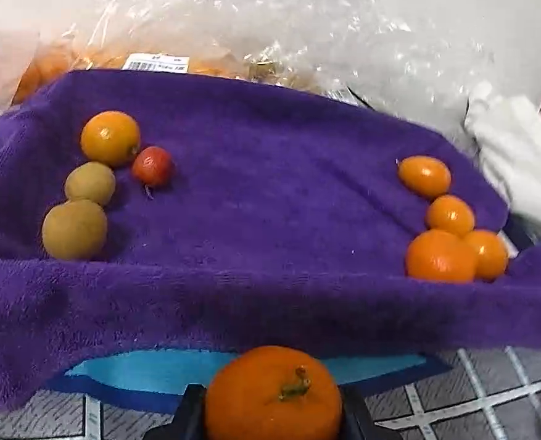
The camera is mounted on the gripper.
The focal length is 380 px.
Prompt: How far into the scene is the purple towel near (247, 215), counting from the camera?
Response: Roughly 0.201 m

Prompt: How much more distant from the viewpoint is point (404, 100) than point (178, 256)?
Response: Roughly 0.252 m

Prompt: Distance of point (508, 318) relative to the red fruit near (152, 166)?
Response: Roughly 0.203 m

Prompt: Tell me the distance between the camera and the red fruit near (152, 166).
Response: Roughly 0.187 m

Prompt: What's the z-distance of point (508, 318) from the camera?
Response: Roughly 0.168 m

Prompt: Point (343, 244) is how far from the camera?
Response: Roughly 0.204 m

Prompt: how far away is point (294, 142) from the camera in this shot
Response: Roughly 0.291 m

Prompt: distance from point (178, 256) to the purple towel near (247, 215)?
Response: Roughly 0.050 m

